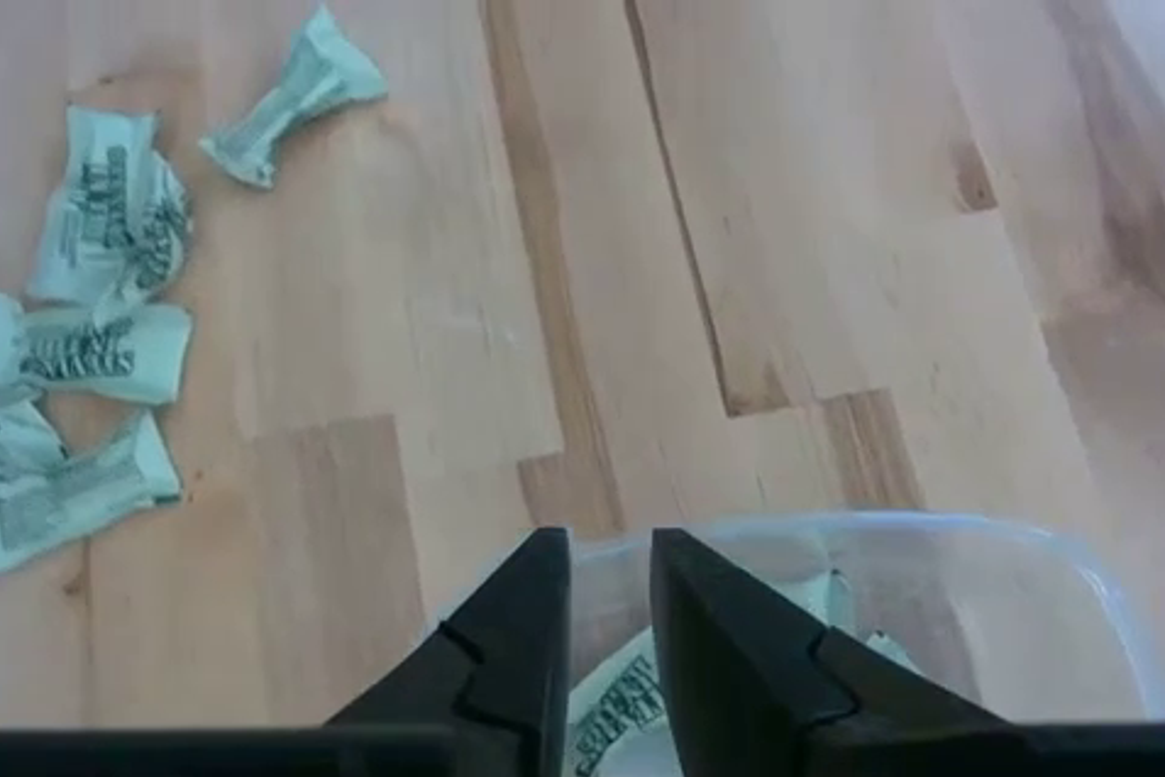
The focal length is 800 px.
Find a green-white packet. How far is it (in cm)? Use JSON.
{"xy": [328, 76], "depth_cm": 23.0}
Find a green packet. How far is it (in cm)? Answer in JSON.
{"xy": [25, 509], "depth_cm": 21.0}
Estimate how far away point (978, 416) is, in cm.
20.6
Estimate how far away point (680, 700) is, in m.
0.09
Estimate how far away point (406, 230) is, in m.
0.23
